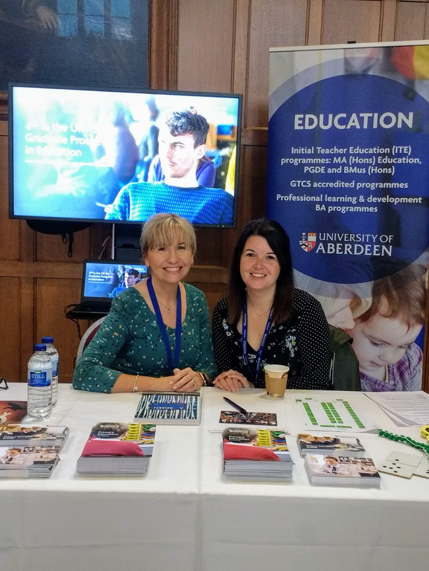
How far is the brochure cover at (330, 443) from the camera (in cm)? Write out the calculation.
Edges: (297, 444), (362, 444)
Physical span ≈ 15.2 cm
Apparent span = 362 - 297 = 65 px
Focal length ≈ 480 px
Depth = focal length · physical span / apparent span = 480 · 15.2 / 65 = 112.2 cm
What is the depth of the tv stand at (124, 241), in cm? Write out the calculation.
Edges: (126, 223), (126, 262)
Physical span ≈ 24.4 cm
Apparent span = 262 - 223 = 39 px
Depth = focal length · physical span / apparent span = 480 · 24.4 / 39 = 300.3 cm
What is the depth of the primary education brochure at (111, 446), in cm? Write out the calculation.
Edges: (83, 449), (153, 448)
Physical span ≈ 15.1 cm
Apparent span = √((153 - 83)² + (449 - 448)²) = 70 px
Depth = focal length · physical span / apparent span = 480 · 15.1 / 70 = 103.5 cm
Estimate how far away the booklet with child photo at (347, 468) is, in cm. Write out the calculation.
Edges: (305, 468), (378, 473)
Physical span ≈ 15.3 cm
Apparent span = √((378 - 305)² + (473 - 468)²) = 73 px
Depth = focal length · physical span / apparent span = 480 · 15.3 / 73 = 100.6 cm
